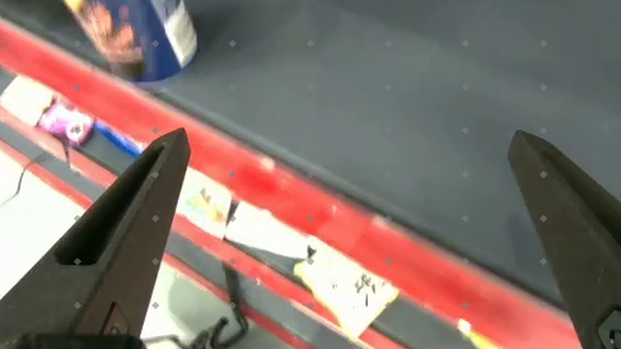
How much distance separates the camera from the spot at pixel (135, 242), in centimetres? roughly 8.4cm
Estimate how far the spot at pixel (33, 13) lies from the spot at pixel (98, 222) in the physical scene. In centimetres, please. roughly 33.9cm
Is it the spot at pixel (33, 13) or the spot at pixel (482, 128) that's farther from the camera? the spot at pixel (33, 13)
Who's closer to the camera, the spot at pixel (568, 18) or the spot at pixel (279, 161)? the spot at pixel (279, 161)
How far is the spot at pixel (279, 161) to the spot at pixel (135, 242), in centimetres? roughly 17.0cm
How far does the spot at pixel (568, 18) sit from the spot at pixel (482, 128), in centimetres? roughly 13.0cm
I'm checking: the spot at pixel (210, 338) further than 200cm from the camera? no
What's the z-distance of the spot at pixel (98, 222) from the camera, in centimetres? roughly 8.4cm
